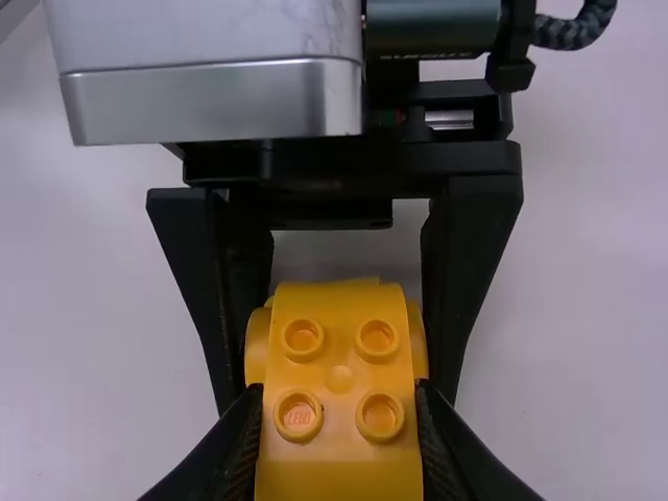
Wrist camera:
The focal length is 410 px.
Say whether the point at column 282, row 427 sits closer to the lens than the point at column 410, row 215 does.
[A] No
[B] Yes
B
What's the distance to the point at column 433, row 333 from the camera position?
[A] 110 mm
[B] 58 mm
A
the point at column 15, row 200 vs the point at column 368, row 423, which is further away
[A] the point at column 368, row 423
[B] the point at column 15, row 200
B
How much farther into the scene does the point at column 532, row 240 lie than the point at column 279, row 367?
[A] 158 mm
[B] 299 mm
[C] 84 mm
C
The point at column 368, row 423 is how far from the point at column 410, row 215?
[A] 120 mm
[B] 263 mm
[C] 574 mm
A
